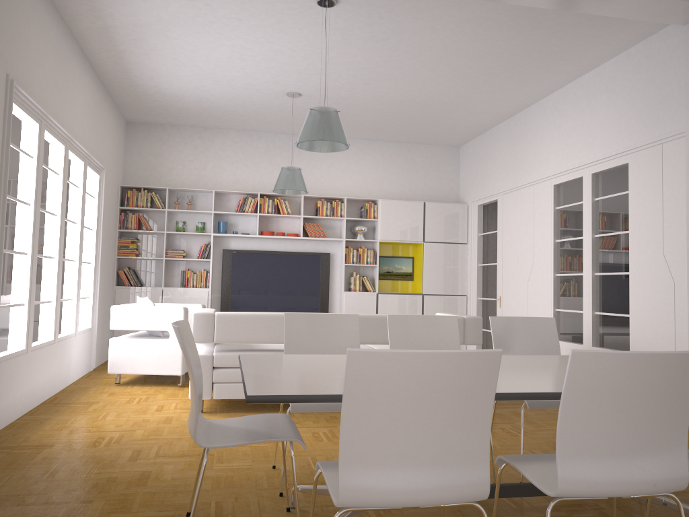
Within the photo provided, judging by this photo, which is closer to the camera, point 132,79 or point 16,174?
point 16,174

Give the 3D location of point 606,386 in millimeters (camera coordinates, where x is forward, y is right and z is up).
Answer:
(1853, 814, -437)

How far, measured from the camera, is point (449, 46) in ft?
19.4

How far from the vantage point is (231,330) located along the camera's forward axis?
5.08 m

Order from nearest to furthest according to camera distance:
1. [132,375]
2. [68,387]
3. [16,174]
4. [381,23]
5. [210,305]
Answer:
[16,174] → [381,23] → [68,387] → [132,375] → [210,305]

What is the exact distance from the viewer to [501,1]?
15.1 ft

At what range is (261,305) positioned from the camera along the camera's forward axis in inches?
359

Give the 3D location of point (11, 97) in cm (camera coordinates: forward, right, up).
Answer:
(421, -235, 104)

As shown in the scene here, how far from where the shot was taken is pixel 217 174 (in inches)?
365

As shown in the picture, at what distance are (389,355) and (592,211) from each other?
537 cm

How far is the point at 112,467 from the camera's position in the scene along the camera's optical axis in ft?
11.6

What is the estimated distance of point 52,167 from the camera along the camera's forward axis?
18.1 feet

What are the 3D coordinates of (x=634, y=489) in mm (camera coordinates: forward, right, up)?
(1886, 916, -770)

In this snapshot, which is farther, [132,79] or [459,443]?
[132,79]

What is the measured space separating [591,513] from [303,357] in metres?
1.64

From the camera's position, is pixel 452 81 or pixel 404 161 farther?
pixel 404 161

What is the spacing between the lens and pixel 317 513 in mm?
2896

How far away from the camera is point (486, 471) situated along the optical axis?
183cm

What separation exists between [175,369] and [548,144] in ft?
16.6

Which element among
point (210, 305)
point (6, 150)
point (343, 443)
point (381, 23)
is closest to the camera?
point (343, 443)

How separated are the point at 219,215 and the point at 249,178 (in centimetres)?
77

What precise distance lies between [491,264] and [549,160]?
2.05 meters

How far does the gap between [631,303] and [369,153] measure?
16.8 feet
